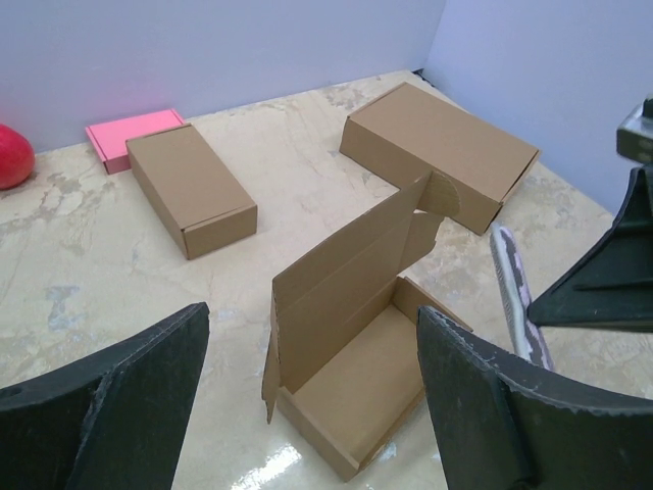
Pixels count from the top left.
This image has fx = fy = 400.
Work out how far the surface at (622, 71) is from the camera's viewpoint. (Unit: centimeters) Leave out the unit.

61.4

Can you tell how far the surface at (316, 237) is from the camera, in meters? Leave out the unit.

0.520

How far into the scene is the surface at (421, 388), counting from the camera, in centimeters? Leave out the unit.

40.8

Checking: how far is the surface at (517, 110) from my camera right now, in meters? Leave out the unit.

0.772

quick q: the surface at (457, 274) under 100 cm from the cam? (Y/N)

Y.

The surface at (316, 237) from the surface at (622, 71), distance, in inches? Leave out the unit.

21.6

